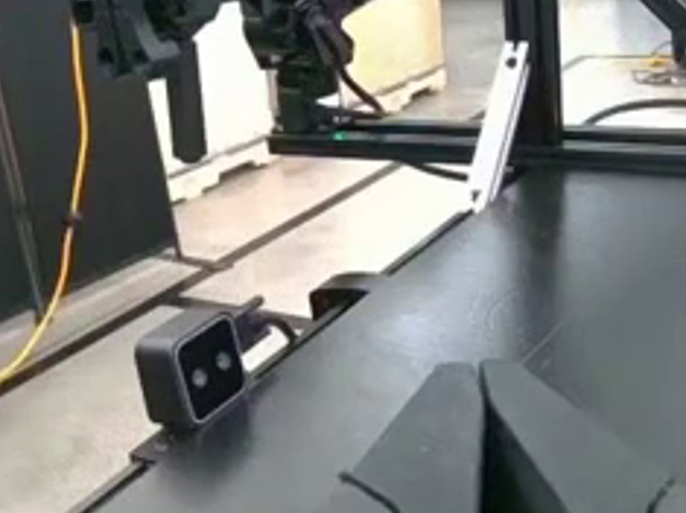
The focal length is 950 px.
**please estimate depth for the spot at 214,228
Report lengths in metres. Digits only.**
3.75

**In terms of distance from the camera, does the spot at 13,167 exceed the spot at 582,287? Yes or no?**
yes

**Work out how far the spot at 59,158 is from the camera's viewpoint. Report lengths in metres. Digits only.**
3.01

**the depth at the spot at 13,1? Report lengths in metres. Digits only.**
2.79

